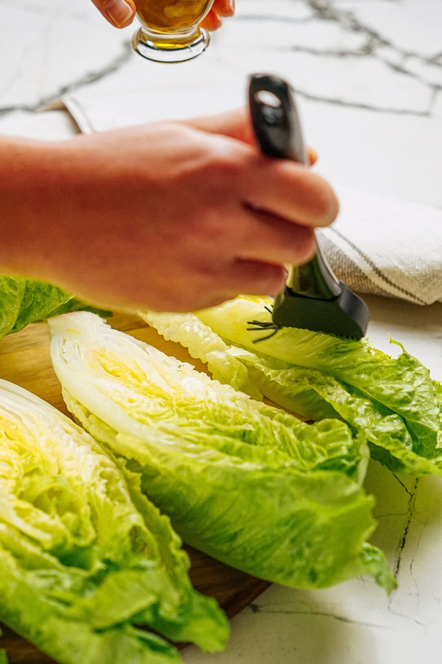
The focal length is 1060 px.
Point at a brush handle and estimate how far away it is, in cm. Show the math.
Location: (288, 147)
Edges: (264, 75), (320, 298)
Size in the image = sqrt((320 - 264)^2 + (298 - 75)^2) = 230 px
True size: about 9.3 cm
Distance = focal length * true size / size in the image = 1060 * 9.3 / 230 = 42.9 cm
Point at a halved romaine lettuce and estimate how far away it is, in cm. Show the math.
Location: (222, 459)
Edges: (49, 327), (394, 581)
Size in the image = sqrt((394 - 49)^2 + (581 - 327)^2) = 428 px
True size: about 19.7 cm
Distance = focal length * true size / size in the image = 1060 * 19.7 / 428 = 48.8 cm
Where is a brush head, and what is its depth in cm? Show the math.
Location: (323, 313)
Edges: (273, 308), (369, 317)
Size in the image = sqrt((369 - 273)^2 + (317 - 308)^2) = 96 px
True size: about 4.9 cm
Distance = focal length * true size / size in the image = 1060 * 4.9 / 96 = 54.1 cm
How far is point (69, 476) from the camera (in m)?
0.495
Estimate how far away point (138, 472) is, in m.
0.506
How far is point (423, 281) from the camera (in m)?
0.653
